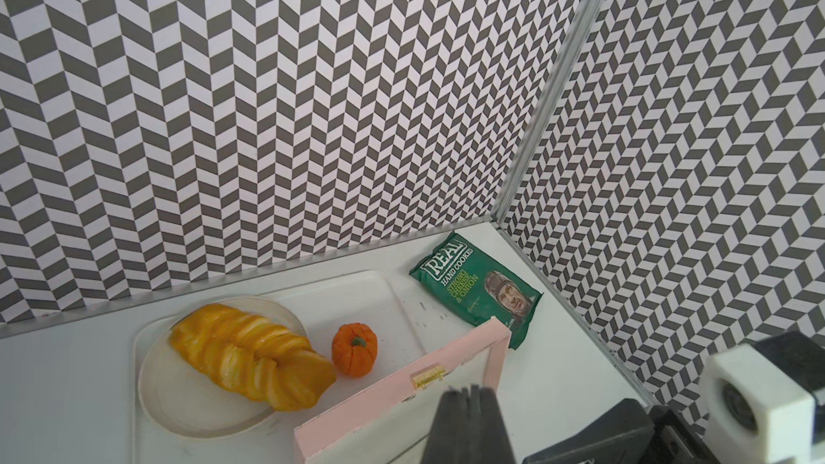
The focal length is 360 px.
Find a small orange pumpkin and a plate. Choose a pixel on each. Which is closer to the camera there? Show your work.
Small orange pumpkin: pixel (355, 348), depth ≈ 54.0 cm
Plate: pixel (164, 386), depth ≈ 48.0 cm
Comparison: 48.0 < 54.0
Closer to the camera: plate
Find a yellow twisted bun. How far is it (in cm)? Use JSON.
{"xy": [256, 362], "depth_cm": 46.7}
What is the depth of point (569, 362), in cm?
72.7
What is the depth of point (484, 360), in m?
0.433
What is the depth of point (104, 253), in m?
0.518
